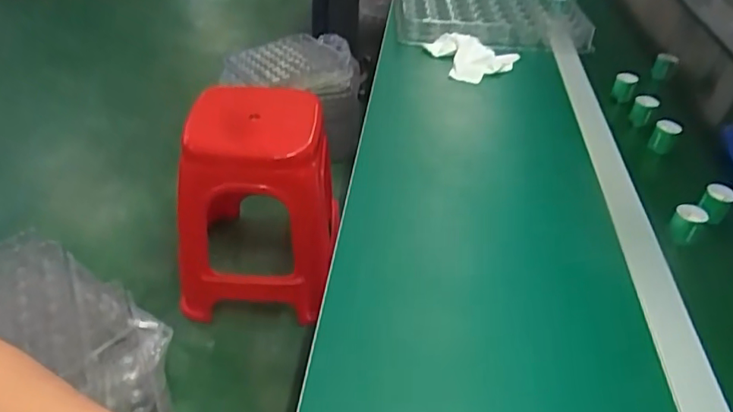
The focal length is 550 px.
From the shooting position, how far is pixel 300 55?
5.952 ft

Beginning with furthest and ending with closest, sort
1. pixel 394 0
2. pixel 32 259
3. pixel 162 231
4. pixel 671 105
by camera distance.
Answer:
pixel 162 231, pixel 394 0, pixel 32 259, pixel 671 105

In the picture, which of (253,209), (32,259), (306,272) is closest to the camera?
(32,259)

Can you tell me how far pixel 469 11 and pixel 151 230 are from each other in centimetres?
123.1

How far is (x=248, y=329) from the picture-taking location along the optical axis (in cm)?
131.7

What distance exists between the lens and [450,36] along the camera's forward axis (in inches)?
35.79

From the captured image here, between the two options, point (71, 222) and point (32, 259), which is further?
point (71, 222)

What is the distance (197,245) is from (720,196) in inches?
39.79

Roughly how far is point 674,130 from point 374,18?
198.9 centimetres

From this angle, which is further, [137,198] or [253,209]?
[137,198]

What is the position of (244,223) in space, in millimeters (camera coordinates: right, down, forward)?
(-368, 53, 1664)

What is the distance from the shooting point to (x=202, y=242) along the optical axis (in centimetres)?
125.0

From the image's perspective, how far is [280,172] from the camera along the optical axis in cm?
114.9

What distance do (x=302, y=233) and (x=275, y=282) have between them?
13.9 cm

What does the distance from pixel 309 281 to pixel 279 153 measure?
13.72 inches

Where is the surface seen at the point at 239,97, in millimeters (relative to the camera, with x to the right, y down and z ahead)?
(-299, -254, 1295)

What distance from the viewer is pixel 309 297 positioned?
4.402 ft

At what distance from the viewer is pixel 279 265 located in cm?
148.8

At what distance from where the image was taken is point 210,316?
4.526 ft

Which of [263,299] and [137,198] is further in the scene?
[137,198]

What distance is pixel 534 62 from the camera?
2.989ft

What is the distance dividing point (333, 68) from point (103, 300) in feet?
3.57

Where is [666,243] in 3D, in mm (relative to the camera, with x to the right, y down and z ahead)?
(335, 42, 619)
